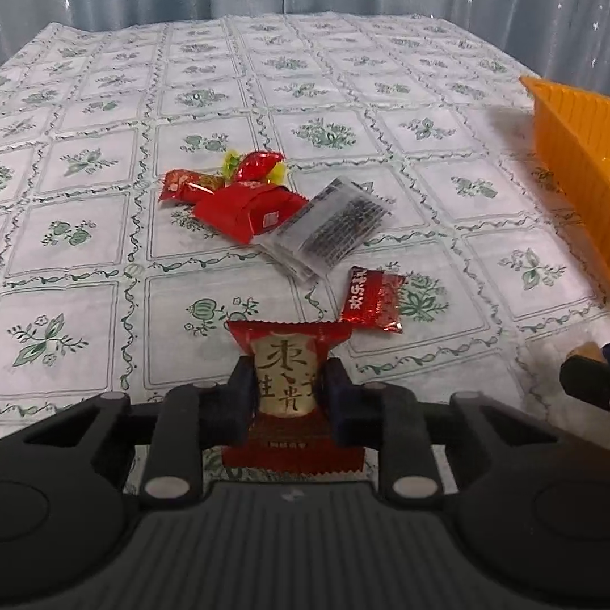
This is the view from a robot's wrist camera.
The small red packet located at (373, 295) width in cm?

about 2.8 cm

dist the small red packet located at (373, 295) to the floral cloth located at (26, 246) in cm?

about 22.9 cm

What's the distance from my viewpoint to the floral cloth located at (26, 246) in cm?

about 25.1 cm

